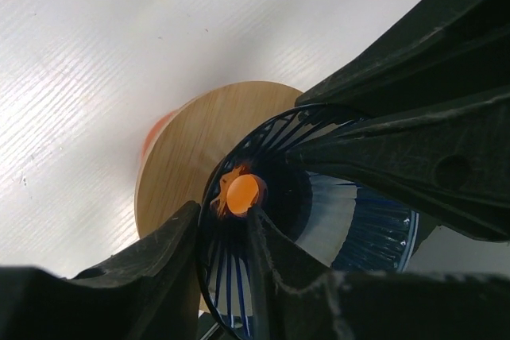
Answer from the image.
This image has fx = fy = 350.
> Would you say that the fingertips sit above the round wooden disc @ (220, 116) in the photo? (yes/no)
No
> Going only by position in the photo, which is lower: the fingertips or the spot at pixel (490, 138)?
The fingertips
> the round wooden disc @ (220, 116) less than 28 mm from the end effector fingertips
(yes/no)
No
